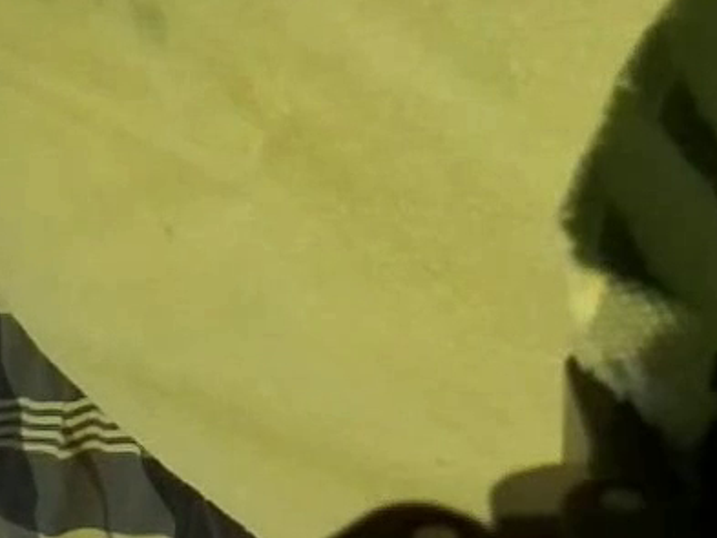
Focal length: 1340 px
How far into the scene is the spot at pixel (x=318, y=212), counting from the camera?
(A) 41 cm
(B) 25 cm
(A) 41 cm
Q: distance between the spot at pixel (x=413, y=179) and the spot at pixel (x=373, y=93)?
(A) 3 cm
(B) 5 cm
(A) 3 cm
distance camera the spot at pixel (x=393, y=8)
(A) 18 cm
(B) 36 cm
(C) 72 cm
(B) 36 cm
